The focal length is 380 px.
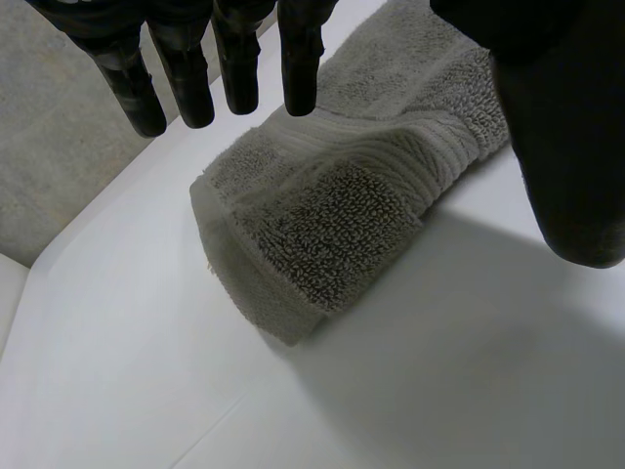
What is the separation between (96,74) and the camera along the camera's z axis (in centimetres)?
55.5

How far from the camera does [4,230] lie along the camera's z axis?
57.1cm
